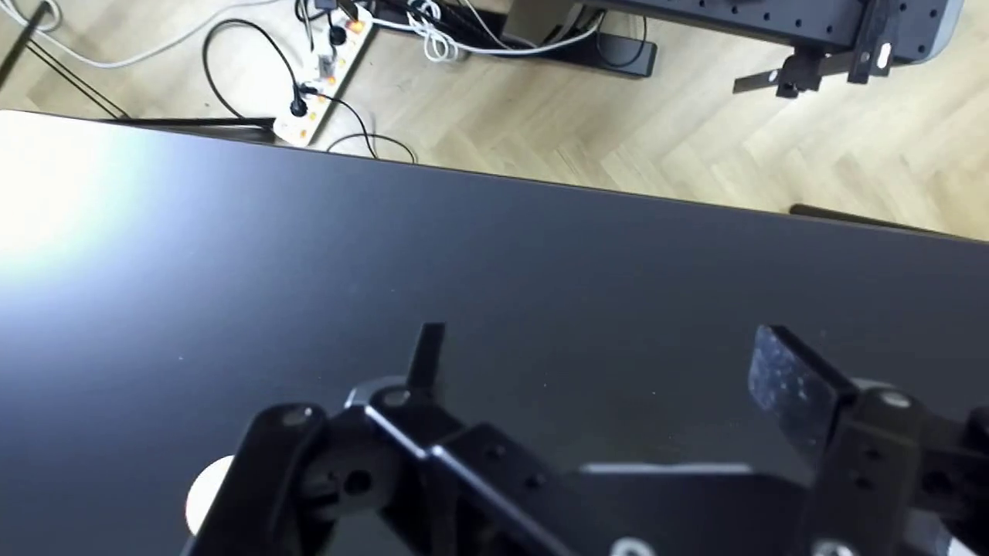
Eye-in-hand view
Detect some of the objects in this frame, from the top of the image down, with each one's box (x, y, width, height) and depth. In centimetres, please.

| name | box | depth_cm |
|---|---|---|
| white cable | [373, 0, 230, 63] | 124.8 |
| black metal frame | [733, 0, 166, 98] | 49.7 |
| black metal frame | [0, 2, 276, 142] | 123.4 |
| white power strip | [274, 6, 100, 141] | 123.5 |

